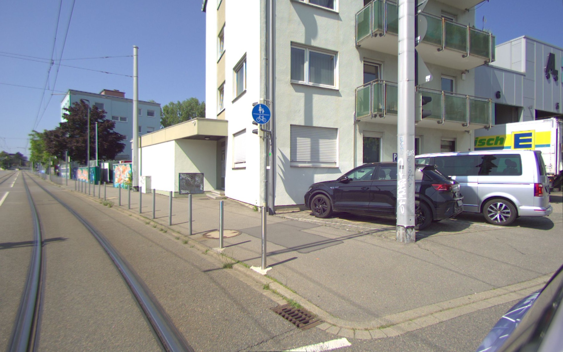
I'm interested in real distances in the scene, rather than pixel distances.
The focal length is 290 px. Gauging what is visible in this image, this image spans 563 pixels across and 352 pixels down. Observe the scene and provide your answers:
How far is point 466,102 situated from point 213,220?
10791mm

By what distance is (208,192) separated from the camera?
1548 cm

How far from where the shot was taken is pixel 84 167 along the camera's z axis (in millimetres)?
40320

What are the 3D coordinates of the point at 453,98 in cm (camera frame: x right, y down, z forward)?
(687, -277, 1136)

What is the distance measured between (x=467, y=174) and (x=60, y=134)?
48.3m

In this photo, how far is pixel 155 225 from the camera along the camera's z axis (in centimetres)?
811

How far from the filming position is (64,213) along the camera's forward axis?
10.6m

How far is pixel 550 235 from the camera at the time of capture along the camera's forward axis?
6436mm

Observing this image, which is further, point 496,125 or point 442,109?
point 496,125

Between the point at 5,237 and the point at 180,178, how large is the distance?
334 inches

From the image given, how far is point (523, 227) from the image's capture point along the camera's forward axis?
7117mm

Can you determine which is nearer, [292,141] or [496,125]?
[292,141]

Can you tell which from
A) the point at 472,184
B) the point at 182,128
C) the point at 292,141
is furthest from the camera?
the point at 182,128

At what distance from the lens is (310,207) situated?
28.5ft

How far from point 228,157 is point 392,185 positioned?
7.90 metres

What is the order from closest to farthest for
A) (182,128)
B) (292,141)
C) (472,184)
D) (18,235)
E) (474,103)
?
1. (18,235)
2. (472,184)
3. (292,141)
4. (474,103)
5. (182,128)

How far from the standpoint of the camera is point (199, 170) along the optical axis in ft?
50.1

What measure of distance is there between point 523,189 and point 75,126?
194 feet

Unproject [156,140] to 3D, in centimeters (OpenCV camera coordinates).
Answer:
(-699, -180, 1675)

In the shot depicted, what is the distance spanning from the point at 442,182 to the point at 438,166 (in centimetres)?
125

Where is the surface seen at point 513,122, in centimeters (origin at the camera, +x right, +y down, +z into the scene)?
(1133, -231, 1400)

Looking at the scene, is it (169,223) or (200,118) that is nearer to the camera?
(169,223)

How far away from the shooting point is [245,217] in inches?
337
